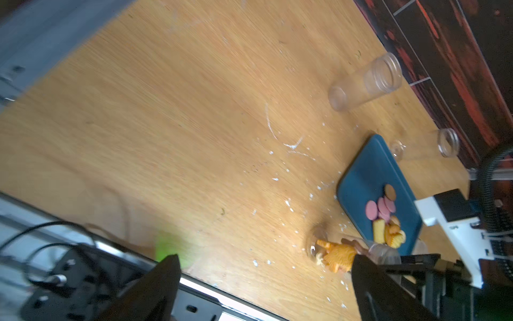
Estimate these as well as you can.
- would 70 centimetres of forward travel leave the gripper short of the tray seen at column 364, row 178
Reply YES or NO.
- NO
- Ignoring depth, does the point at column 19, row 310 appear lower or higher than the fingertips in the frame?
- lower
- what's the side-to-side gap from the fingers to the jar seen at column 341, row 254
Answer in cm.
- 12.1 centimetres to the right
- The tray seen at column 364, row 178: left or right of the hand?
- right
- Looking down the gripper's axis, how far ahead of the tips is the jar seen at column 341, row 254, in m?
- 0.125 metres
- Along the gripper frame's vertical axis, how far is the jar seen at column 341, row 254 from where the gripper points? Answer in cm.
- 15.6 centimetres down
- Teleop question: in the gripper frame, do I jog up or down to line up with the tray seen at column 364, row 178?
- down
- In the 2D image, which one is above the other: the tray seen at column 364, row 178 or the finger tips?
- the tray seen at column 364, row 178
